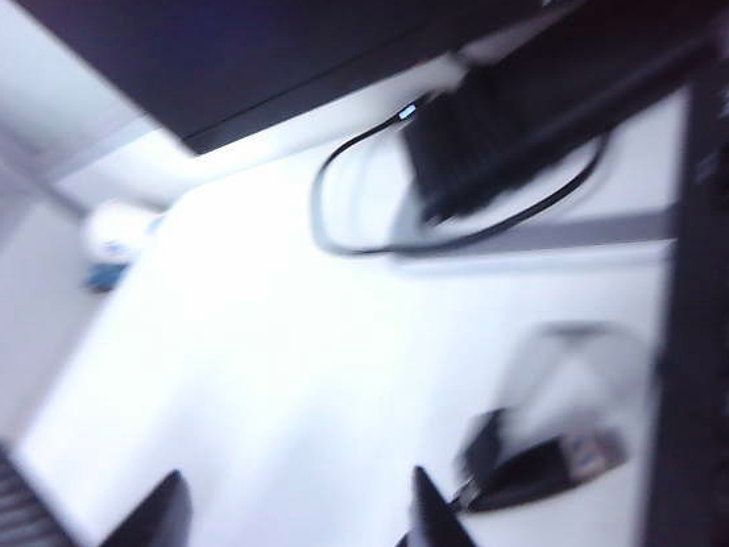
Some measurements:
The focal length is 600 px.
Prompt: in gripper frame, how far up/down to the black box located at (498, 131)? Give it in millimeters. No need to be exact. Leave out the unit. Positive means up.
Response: -21

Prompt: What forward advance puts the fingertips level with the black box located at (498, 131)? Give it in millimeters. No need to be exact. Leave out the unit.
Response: 212

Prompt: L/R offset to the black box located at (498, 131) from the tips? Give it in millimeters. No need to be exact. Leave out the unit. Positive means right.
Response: +71

